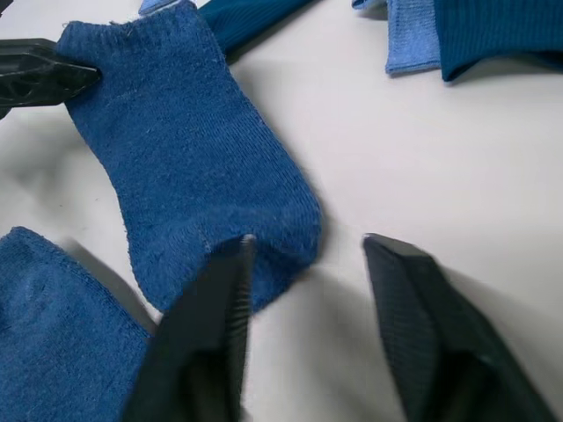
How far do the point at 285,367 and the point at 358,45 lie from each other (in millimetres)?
141

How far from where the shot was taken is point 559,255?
0.090m

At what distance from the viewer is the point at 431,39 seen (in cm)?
13.7

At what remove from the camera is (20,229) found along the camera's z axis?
166mm

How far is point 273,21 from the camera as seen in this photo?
190mm

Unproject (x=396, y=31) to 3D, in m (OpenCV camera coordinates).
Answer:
(0.049, -0.077, 0.144)

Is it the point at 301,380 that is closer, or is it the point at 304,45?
the point at 301,380

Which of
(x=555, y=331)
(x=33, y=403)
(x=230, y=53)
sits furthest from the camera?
(x=230, y=53)

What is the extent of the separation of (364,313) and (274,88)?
0.116 meters

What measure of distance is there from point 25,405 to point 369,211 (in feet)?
0.478

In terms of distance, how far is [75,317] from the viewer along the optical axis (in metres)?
0.137

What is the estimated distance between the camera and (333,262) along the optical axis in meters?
0.114

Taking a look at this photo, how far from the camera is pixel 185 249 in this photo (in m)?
0.122

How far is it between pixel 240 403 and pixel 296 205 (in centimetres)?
6.7

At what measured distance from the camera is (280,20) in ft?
0.630

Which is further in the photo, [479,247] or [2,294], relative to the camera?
[2,294]

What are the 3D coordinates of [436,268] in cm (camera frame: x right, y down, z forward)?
(3.3, 1.2, 7.3)

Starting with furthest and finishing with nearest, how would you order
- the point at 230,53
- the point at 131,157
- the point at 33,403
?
the point at 230,53 > the point at 131,157 > the point at 33,403

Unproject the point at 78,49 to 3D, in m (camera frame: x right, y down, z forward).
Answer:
(-0.099, -0.080, 0.165)

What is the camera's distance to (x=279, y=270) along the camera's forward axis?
0.377 feet

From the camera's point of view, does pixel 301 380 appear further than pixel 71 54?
No

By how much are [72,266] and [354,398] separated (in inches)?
5.01
